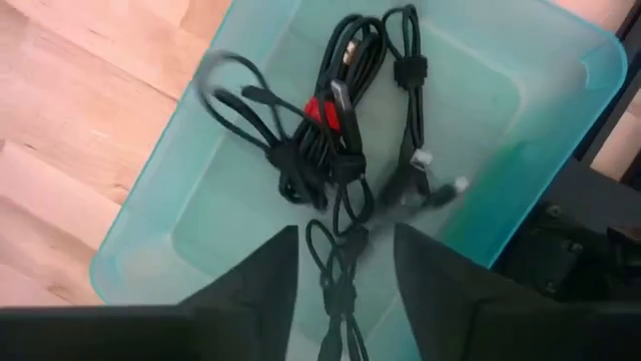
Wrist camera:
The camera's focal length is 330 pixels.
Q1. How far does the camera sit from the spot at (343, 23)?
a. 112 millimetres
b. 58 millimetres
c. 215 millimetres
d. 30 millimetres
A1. c

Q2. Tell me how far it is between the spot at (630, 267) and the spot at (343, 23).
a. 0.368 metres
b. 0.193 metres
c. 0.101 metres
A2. b

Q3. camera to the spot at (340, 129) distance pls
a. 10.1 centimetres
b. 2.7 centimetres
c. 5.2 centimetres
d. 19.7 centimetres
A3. d

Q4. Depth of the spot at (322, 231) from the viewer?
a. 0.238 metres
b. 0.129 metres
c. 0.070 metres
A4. a

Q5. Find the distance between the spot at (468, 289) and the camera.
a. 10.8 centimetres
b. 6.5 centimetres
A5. b

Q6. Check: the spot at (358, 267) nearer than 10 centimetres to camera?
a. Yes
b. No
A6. b

